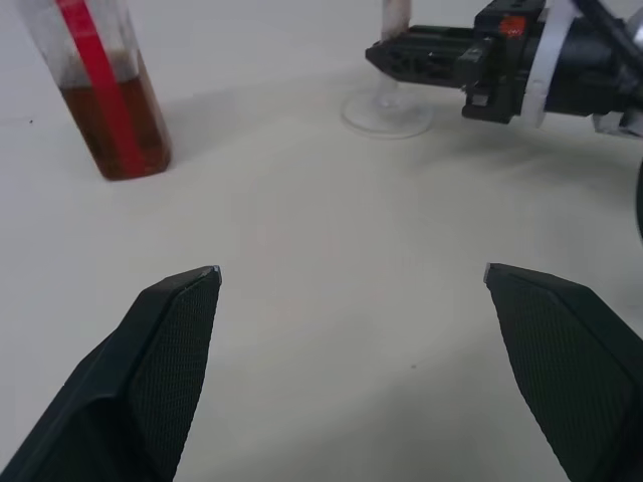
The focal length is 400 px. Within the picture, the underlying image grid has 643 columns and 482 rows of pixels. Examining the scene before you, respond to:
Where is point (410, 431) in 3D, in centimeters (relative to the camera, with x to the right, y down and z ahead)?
(3.0, 6.4, 13.3)

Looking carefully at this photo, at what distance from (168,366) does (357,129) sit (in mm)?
241

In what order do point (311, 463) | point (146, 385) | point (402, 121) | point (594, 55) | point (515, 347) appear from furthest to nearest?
1. point (402, 121)
2. point (594, 55)
3. point (311, 463)
4. point (515, 347)
5. point (146, 385)

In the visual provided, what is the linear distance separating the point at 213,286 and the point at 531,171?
22.8 cm

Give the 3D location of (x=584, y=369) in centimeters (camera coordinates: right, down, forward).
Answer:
(4.5, 2.1, 6.6)

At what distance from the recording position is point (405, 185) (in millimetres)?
242

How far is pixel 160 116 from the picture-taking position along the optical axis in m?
0.25

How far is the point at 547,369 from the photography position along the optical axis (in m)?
0.08

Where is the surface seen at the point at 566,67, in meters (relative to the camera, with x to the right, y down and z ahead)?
(0.124, -0.090, 0.195)

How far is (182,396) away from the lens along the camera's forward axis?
0.245 feet

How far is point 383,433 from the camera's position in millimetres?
136

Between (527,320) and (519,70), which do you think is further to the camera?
(519,70)

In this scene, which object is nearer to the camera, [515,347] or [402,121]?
[515,347]

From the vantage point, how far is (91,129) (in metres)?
0.22

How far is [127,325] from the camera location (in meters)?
0.07

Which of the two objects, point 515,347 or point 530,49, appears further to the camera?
point 530,49

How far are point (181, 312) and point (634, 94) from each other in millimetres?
228

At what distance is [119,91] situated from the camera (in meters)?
0.21

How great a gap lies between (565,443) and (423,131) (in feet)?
0.79

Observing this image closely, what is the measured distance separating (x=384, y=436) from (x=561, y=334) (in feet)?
0.27

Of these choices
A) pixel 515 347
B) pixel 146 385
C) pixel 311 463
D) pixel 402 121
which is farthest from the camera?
pixel 402 121

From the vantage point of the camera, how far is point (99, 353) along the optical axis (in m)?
0.06

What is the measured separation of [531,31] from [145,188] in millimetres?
232
